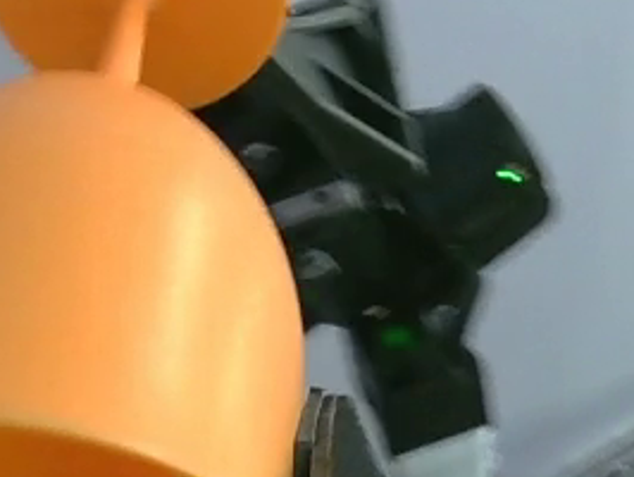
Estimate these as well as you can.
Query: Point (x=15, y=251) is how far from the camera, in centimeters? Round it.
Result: 11 cm.
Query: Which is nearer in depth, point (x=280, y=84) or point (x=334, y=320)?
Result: Point (x=280, y=84).
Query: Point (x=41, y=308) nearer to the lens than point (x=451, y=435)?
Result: Yes.
